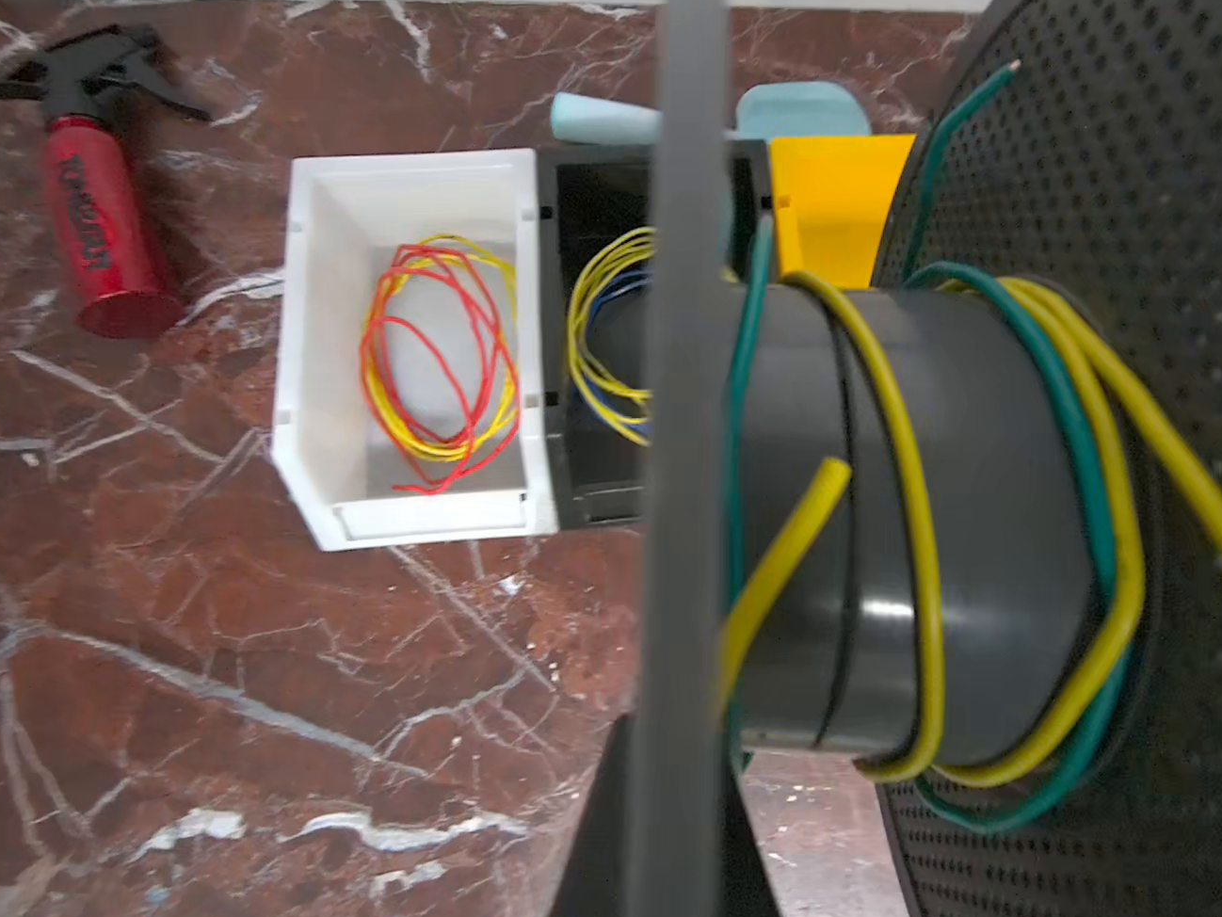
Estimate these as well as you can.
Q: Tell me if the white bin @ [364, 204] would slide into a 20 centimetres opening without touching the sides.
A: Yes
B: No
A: A
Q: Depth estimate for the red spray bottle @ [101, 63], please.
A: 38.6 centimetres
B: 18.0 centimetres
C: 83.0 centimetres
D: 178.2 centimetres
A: A
